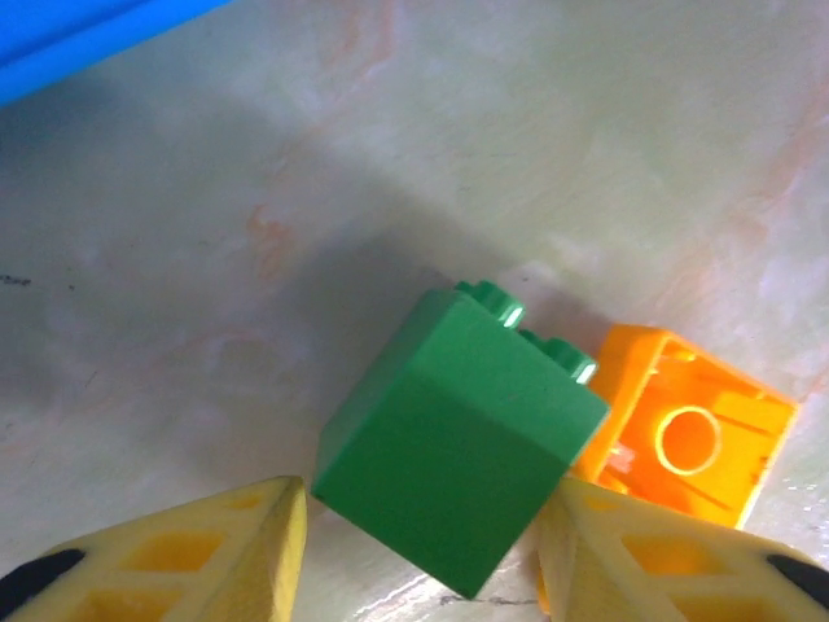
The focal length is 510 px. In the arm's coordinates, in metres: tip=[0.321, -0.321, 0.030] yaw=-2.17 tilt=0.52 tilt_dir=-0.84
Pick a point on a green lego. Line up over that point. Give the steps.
Green lego: pixel (470, 415)
Going straight down, the gripper lands at: (420, 469)
Error right in the picture: about 0.005 m
Error up in the picture: about 0.014 m
Picture right, in the arm's axes = (cos(yaw), sin(yaw)) = (cos(-2.17), sin(-2.17)) = (-0.564, -0.826)
Picture up, in the arm's axes = (-sin(yaw), cos(yaw)) = (0.826, -0.564)
Move = error right * picture right + error up * picture up = 0.005 * (-0.564, -0.826) + 0.014 * (0.826, -0.564) = (0.009, -0.012) m
Goal = tip + move = (0.321, -0.321) + (0.009, -0.012) = (0.330, -0.333) m
Distance to move = sqrt(0.009^2 + (-0.012)^2) = 0.015 m
Lined up before moving (within 0.02 m)? 0.015 < 0.02, so yes
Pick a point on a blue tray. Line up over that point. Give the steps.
Blue tray: pixel (49, 38)
Going straight down, the gripper lands at: (420, 469)
Error right in the picture: about -0.056 m
Error up in the picture: about 0.068 m
Picture right, in the arm's axes = (cos(yaw), sin(yaw)) = (cos(-2.17), sin(-2.17)) = (-0.564, -0.826)
Picture up, in the arm's axes = (-sin(yaw), cos(yaw)) = (0.826, -0.564)
Move = error right * picture right + error up * picture up = -0.056 * (-0.564, -0.826) + 0.068 * (0.826, -0.564) = (0.088, 0.008) m
Goal = tip + move = (0.321, -0.321) + (0.088, 0.008) = (0.409, -0.313) m
Distance to move = sqrt(0.088^2 + 0.008^2) = 0.088 m
Lined up before moving (within 0.02 m)? 0.088 >= 0.02, so no
